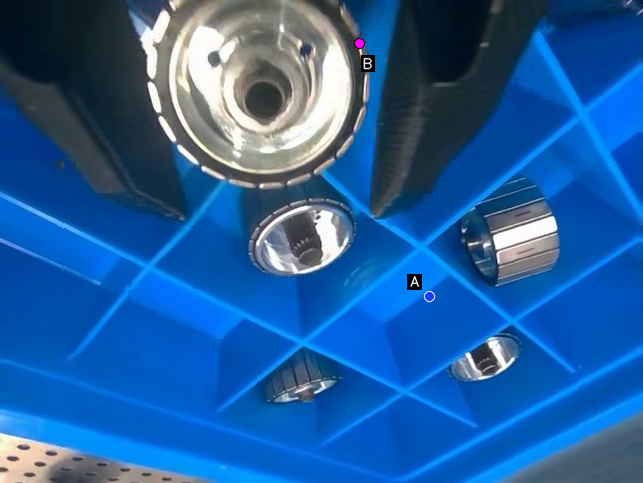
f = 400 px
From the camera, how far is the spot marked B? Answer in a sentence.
It's 8.0 cm away.

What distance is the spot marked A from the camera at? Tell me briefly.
17.6 cm.

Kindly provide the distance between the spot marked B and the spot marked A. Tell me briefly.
About 12.4 cm.

